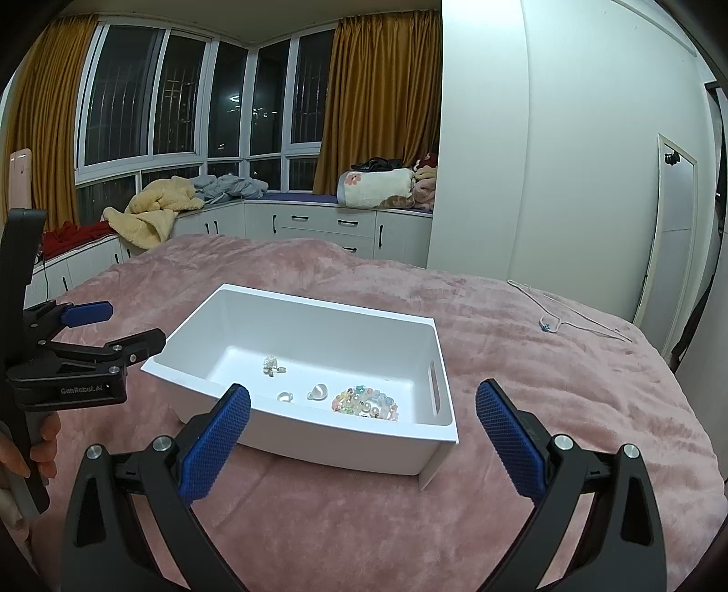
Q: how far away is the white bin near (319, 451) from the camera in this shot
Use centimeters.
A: 23.1
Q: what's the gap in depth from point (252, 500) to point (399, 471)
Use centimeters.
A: 4.2
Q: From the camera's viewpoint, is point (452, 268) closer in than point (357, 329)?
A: No
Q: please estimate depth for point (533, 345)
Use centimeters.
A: 43.2
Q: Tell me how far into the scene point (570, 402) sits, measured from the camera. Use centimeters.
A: 31.0
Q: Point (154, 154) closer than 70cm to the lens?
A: No
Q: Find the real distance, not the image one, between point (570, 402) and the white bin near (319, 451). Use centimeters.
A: 35.5
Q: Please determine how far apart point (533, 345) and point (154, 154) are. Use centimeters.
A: 256.4
